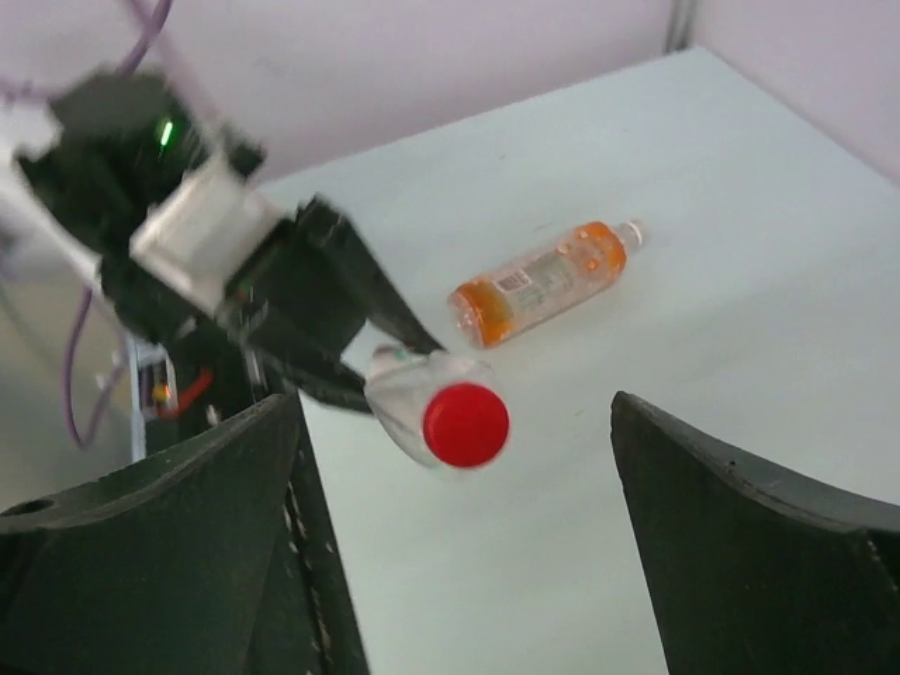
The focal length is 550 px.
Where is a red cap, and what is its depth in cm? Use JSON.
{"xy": [467, 418], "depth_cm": 19.6}
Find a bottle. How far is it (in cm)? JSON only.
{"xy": [554, 277], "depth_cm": 52.4}
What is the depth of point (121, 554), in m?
0.071
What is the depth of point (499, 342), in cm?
52.7
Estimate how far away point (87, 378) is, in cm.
57.3
